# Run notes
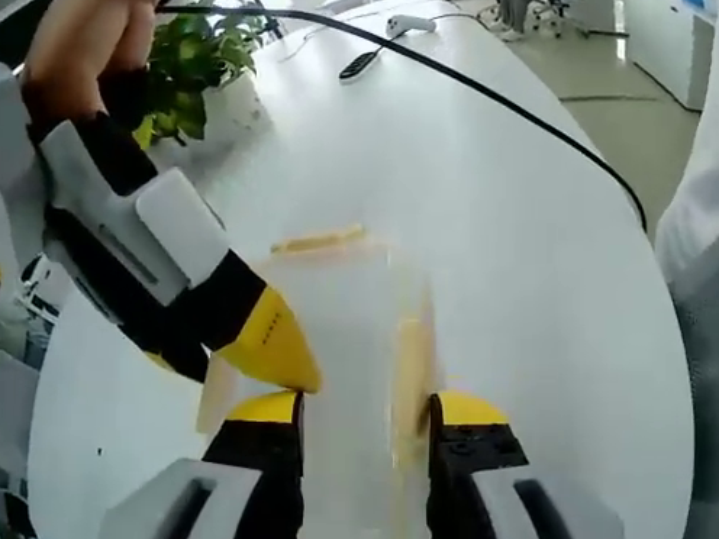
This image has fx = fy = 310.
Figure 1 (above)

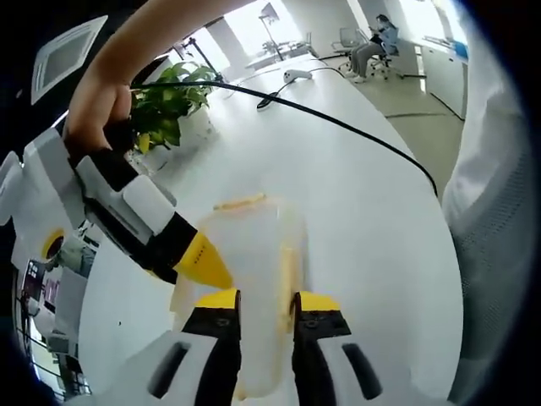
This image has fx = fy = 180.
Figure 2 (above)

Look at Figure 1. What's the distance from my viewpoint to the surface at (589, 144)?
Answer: 221 mm
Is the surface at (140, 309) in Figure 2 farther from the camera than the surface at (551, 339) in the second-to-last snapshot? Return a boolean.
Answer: true
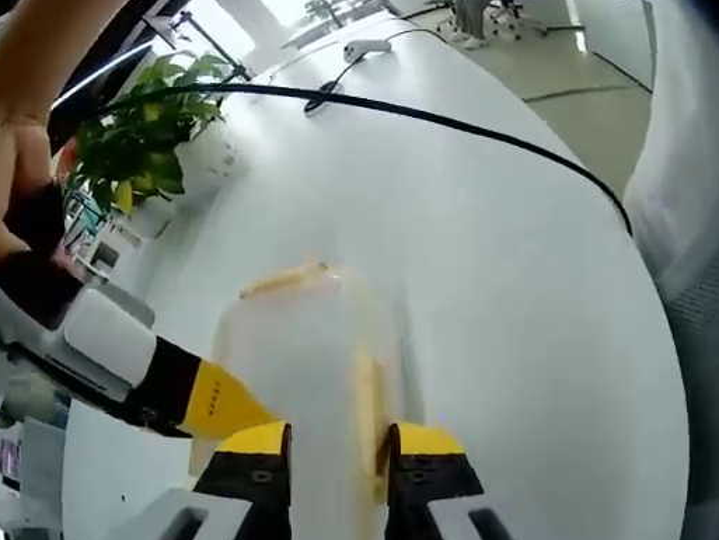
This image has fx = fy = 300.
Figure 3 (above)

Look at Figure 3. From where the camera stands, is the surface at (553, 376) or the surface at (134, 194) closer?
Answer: the surface at (553, 376)
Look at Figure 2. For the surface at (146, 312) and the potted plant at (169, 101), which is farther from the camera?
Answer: the potted plant at (169, 101)
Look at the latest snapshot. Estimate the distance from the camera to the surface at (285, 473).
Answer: 69 mm
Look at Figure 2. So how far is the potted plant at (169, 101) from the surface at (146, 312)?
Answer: 526 mm
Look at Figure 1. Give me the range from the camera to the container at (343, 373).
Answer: 205 mm
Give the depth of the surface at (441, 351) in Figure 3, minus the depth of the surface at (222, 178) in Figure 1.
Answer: -278 mm
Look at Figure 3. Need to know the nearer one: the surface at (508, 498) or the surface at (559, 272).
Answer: the surface at (508, 498)
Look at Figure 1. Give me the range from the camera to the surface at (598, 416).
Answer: 123 mm
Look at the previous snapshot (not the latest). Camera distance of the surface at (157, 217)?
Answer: 86 mm
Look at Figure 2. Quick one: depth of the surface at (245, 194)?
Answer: 304 mm
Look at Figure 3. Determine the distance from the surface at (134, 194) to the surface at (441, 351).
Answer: 518 mm
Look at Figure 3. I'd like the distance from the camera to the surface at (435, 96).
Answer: 351 mm
